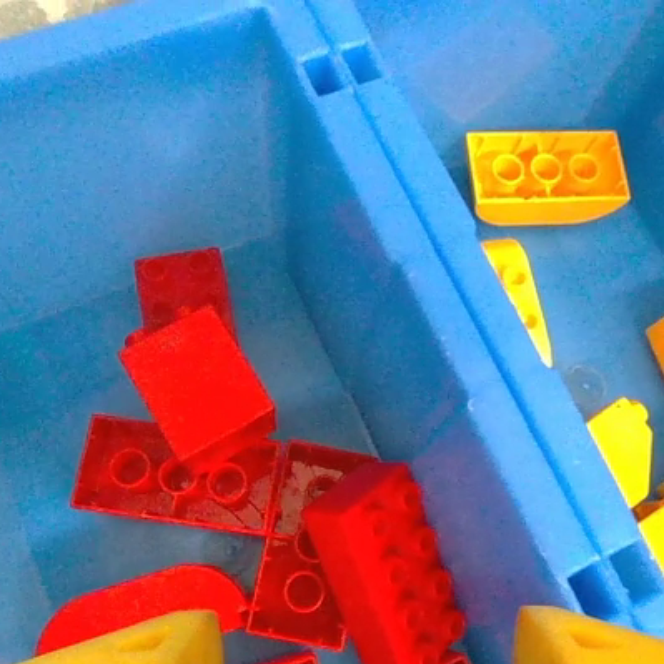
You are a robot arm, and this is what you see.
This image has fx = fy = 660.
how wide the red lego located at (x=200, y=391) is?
32 millimetres
